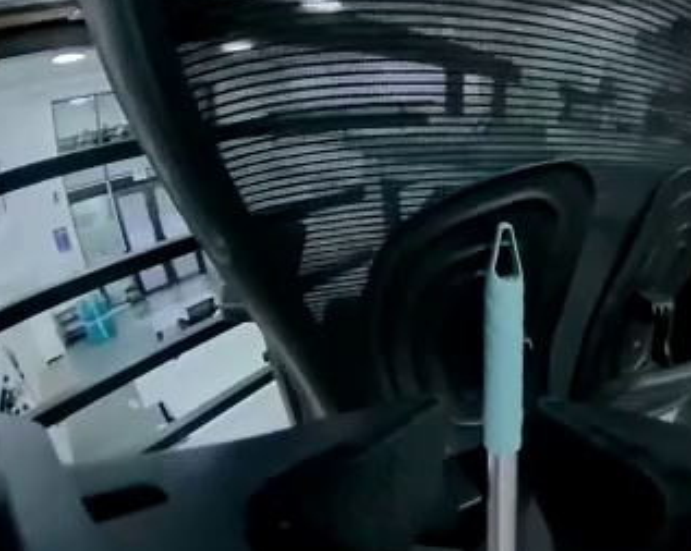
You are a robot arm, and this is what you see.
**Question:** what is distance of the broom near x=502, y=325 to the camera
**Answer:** The broom near x=502, y=325 sits about 9.1 centimeters away.

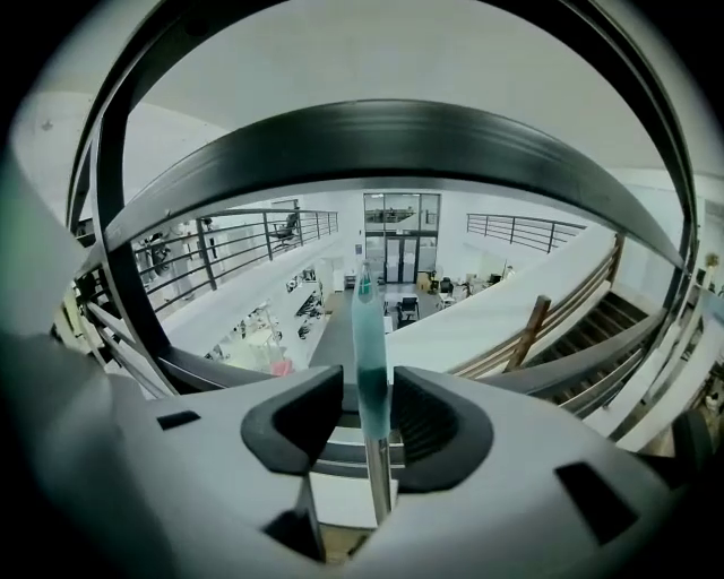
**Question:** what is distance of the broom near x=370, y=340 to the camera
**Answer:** The broom near x=370, y=340 sits about 9.9 centimeters away.

